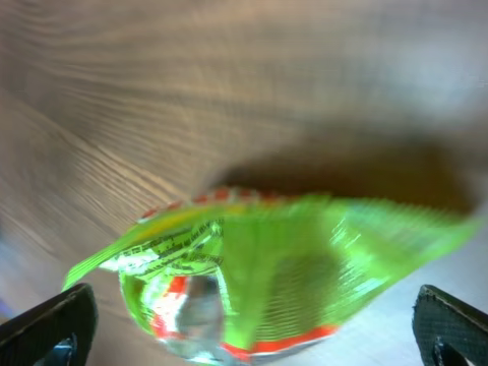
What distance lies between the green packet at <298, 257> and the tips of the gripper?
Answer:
approximately 49 mm
